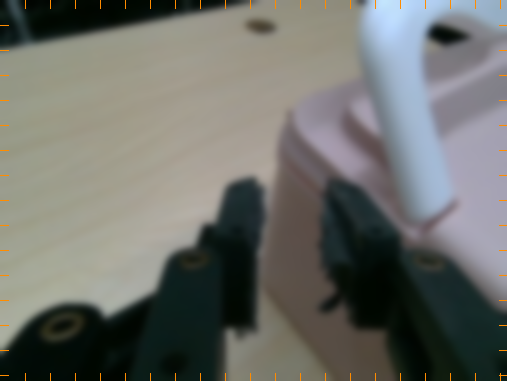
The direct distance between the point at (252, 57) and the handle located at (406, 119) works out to 392 millimetres.
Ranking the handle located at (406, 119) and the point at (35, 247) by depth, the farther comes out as the point at (35, 247).
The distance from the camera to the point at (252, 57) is 475 millimetres.
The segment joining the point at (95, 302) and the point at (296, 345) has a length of 139 millimetres.
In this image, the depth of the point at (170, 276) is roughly 66 millimetres.
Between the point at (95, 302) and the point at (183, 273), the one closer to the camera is the point at (183, 273).
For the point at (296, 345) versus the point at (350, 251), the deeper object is the point at (296, 345).
